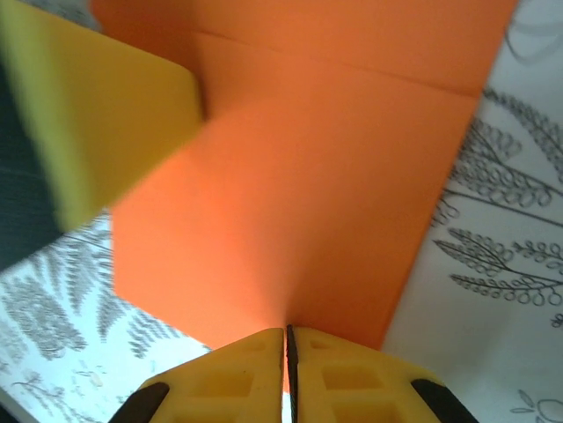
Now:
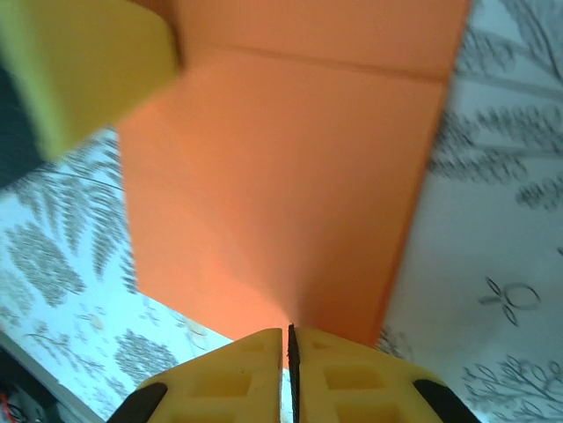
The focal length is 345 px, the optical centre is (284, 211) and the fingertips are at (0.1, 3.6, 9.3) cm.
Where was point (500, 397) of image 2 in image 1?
out of view
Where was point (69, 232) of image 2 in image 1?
[73, 291]
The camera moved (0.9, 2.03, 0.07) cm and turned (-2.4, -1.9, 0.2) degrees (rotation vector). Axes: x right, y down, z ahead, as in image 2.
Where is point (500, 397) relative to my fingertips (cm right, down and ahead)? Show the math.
In image 1: out of view, so can't triangulate
Depth by eye ≈ 7.8 cm
Right of the camera ≈ 5.0 cm
Down from the camera ≈ 4.3 cm
From the fingertips = (right, down, depth) − fingertips = (5.0, 4.3, 7.8) − (0.1, 3.6, 9.3) = (4.9, 0.7, -1.5) cm
Between the fingers? maybe
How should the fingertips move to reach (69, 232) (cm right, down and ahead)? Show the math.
In image 1: (73, 291)
Lens distortion: small
Without the rotation = (73, 291) rotated by (2.4, 1.9, -0.2) degrees = (90, 275)
Shift in y = 275 − 232 = 43 px
Pixels from centre = 275 − 211 = 64 px
Depth = (focal length × move down − pixels from centre × move ahead) / shift = (345 × 2.03 − 64 × 0.07) / 43 = (700.35 − 4.48) / 43 = 695.87 / 43 = 16.2 cm
Right of the camera = (x − centre x) × depth / focal length = (69 − 284) × 16.2 / 345 = -10.1 cm
Down from the camera = (y − centre y) × depth / focal length = (232 − 211) × 16.2 / 345 = 1.0 cm
From the fingertips = (right, down, depth) − fingertips = (-10.1, 1.0, 16.2) − (0.1, 3.6, 9.3) = (-10.2, -2.6, 6.9) cm
Between the fingers? no
